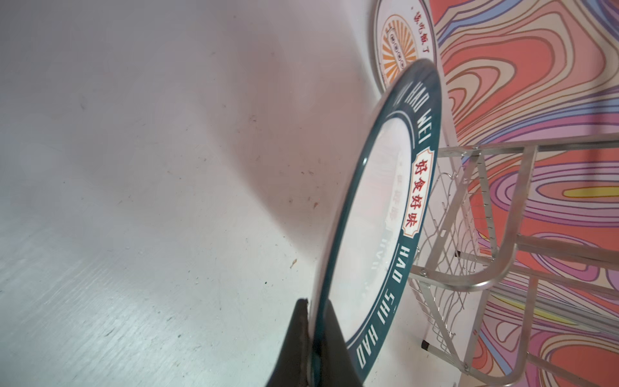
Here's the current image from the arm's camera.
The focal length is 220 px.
which nearer the point at x=564, y=144 vs the point at x=425, y=44 ... point at x=564, y=144
the point at x=126, y=109 z distance from camera (inches) ... 5.5
the point at x=328, y=244 depth estimate (inches) ... 2.9
the point at x=351, y=342 depth estimate (inches) ... 5.6
